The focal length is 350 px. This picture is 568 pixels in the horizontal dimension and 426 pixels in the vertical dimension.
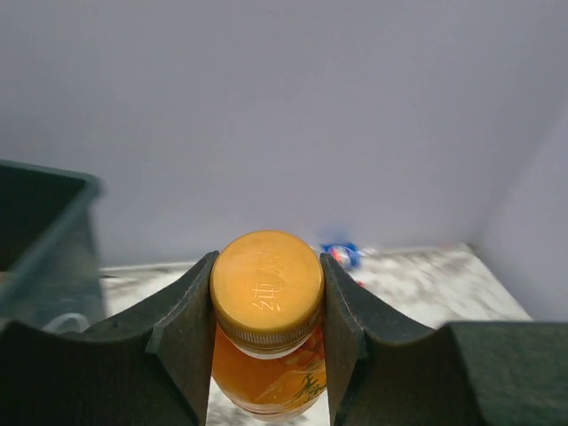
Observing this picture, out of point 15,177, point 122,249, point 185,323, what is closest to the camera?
point 185,323

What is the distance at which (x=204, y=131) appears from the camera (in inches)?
22.79

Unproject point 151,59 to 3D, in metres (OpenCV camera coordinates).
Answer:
(-0.193, -0.224, 0.491)

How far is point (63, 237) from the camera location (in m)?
0.329

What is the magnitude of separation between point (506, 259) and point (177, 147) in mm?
822

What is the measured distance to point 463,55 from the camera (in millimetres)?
592

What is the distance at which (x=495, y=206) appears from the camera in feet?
2.882

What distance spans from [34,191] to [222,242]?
1.293 ft

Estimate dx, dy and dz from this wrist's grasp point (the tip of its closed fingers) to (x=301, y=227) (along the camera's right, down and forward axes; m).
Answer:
(0.038, 0.004, 0.622)

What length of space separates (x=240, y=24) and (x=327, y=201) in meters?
0.377

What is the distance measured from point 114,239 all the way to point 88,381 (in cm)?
70.5

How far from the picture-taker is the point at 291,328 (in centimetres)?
11.0

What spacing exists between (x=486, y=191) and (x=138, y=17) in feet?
2.633

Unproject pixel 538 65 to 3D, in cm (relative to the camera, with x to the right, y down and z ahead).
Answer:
(46.6, -28.2, 63.8)

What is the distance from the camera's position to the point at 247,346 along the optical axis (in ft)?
0.378

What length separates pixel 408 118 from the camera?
64.9cm

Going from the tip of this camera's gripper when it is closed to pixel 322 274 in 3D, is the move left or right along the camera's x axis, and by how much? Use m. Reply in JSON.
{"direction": "right", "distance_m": 0.019}

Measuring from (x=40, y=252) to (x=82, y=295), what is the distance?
0.119 metres

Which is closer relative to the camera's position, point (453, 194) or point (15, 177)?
point (15, 177)

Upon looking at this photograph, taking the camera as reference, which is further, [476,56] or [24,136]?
[476,56]

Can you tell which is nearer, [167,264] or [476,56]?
[476,56]

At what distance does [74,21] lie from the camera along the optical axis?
1.455 feet

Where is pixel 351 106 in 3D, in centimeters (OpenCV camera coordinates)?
(11.2, -19.3, 60.8)

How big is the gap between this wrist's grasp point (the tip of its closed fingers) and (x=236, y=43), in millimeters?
450

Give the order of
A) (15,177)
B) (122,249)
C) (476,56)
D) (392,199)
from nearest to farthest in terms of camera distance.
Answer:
(15,177) < (476,56) < (122,249) < (392,199)

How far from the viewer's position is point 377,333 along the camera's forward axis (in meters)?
0.066

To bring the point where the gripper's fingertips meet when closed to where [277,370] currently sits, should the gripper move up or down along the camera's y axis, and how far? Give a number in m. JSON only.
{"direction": "down", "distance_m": 0.039}
